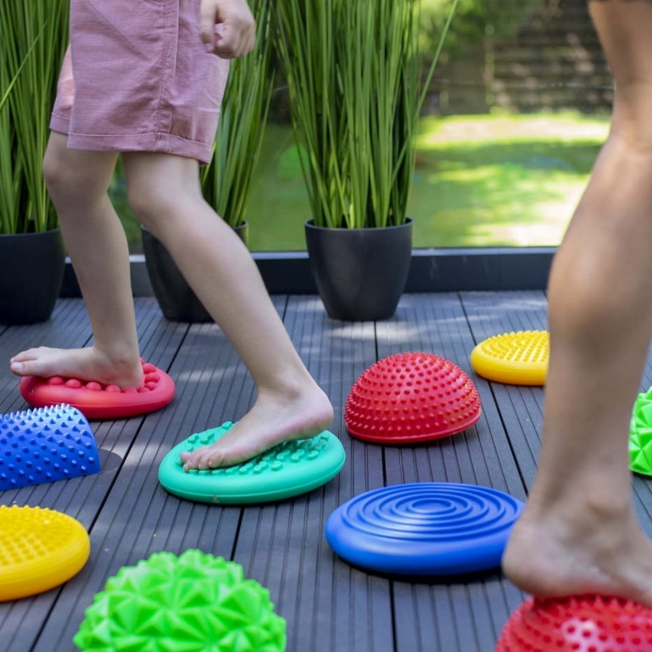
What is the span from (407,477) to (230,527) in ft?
1.28

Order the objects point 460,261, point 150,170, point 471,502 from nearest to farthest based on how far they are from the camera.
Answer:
point 471,502 < point 150,170 < point 460,261

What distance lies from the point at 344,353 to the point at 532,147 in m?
1.27

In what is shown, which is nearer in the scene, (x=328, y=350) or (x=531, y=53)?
(x=328, y=350)

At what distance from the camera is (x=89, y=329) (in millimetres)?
3399

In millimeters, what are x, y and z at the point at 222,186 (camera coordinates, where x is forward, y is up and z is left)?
(3484, 411, 305)

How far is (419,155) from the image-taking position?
395 cm

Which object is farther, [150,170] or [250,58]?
[250,58]

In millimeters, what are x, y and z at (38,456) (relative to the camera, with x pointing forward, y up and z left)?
(2228, -247, 544)

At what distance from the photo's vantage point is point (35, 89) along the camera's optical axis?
332 cm

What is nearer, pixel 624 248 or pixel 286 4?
pixel 624 248

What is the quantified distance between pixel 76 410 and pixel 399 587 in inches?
34.3

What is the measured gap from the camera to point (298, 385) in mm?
2174

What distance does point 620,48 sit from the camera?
4.27ft

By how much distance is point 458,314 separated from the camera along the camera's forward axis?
3551mm

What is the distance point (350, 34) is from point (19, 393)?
4.41 feet

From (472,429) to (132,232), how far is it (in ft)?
6.07

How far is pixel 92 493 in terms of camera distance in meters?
2.17

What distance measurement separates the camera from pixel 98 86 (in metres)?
2.23

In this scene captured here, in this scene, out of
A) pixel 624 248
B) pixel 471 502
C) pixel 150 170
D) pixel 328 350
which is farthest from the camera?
pixel 328 350

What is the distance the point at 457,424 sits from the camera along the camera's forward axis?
7.76 feet

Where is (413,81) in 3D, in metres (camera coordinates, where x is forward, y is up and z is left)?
(3.39, 0.70, -0.25)

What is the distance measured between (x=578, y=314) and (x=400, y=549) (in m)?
0.57
